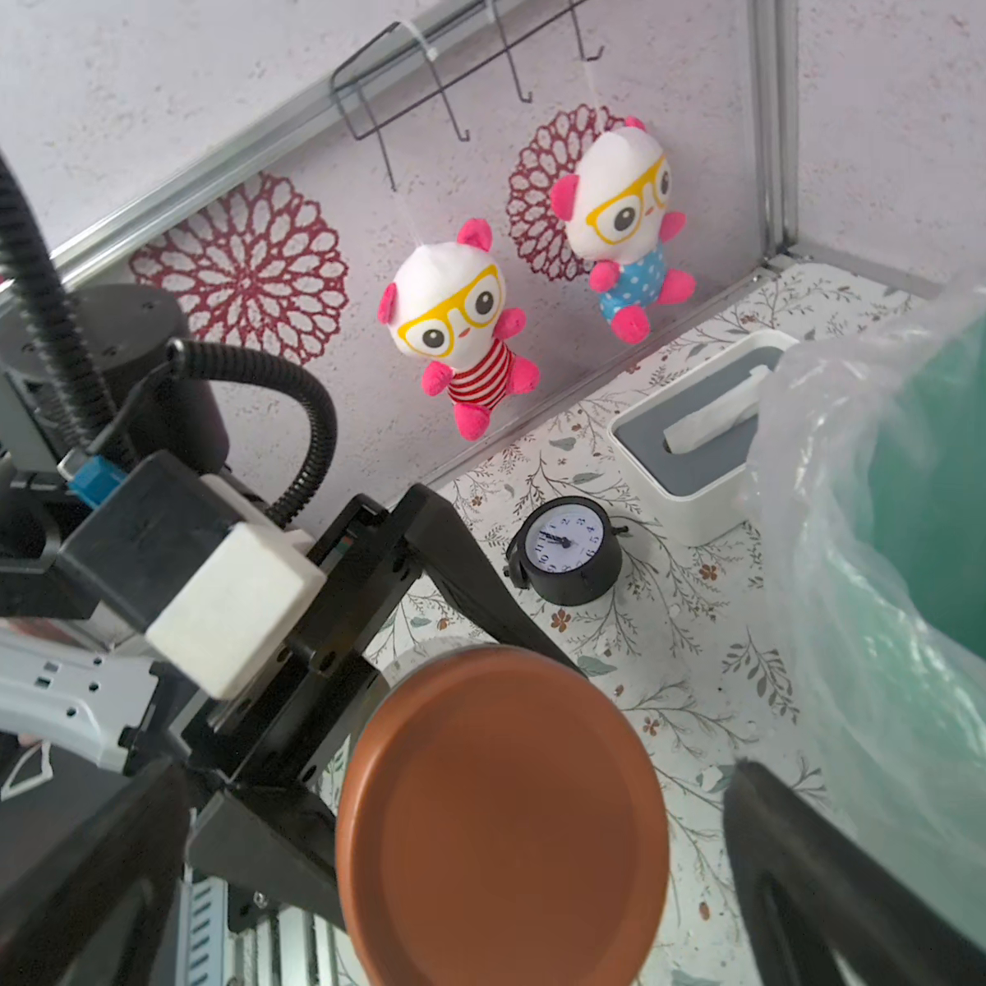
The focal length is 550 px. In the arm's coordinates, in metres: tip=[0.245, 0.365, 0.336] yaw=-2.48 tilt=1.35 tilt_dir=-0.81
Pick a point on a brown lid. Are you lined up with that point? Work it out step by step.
Brown lid: pixel (504, 809)
Where the gripper would land if lowered straight down: (564, 901)
Offset right in the image ≈ -0.008 m
Offset up in the image ≈ 0.015 m
Image right, in the arm's axes = (cos(yaw), sin(yaw)) = (cos(-2.48), sin(-2.48)) = (-0.789, -0.614)
Image up, in the arm's axes = (-sin(yaw), cos(yaw)) = (0.614, -0.789)
Move = offset right · image right + offset up · image up = -0.008 · (-0.789, -0.614) + 0.015 · (0.614, -0.789) = (0.016, -0.007) m
Goal = tip + move = (0.245, 0.365) + (0.016, -0.007) = (0.261, 0.358) m
Length of the move = √(0.016² + (-0.007)²) = 0.017 m
Lined up (within 0.02 m)? 0.017 < 0.02, so yes
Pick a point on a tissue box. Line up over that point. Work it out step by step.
Tissue box: pixel (685, 487)
Where the gripper would land if lowered straight down: (564, 901)
Offset right in the image ≈ 0.086 m
Offset up in the image ≈ 0.299 m
Image right, in the arm's axes = (cos(yaw), sin(yaw)) = (cos(-2.48), sin(-2.48)) = (-0.789, -0.614)
Image up, in the arm's axes = (-sin(yaw), cos(yaw)) = (0.614, -0.789)
Move = offset right · image right + offset up · image up = 0.086 · (-0.789, -0.614) + 0.299 · (0.614, -0.789) = (0.116, -0.289) m
Goal = tip + move = (0.245, 0.365) + (0.116, -0.289) = (0.361, 0.076) m
Length of the move = √(0.116² + (-0.289)²) = 0.311 m
Lined up already (within 0.02 m)? 0.311 ≥ 0.02, so no
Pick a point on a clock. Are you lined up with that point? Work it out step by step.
Clock: pixel (564, 552)
Where the gripper would land if lowered straight down: (564, 901)
Offset right in the image ≈ -0.023 m
Offset up in the image ≈ 0.291 m
Image right, in the arm's axes = (cos(yaw), sin(yaw)) = (cos(-2.48), sin(-2.48)) = (-0.789, -0.614)
Image up, in the arm's axes = (-sin(yaw), cos(yaw)) = (0.614, -0.789)
Move = offset right · image right + offset up · image up = -0.023 · (-0.789, -0.614) + 0.291 · (0.614, -0.789) = (0.197, -0.215) m
Goal = tip + move = (0.245, 0.365) + (0.197, -0.215) = (0.442, 0.150) m
Length of the move = √(0.197² + (-0.215)²) = 0.292 m
Lined up (within 0.02 m)? 0.292 ≥ 0.02, so no
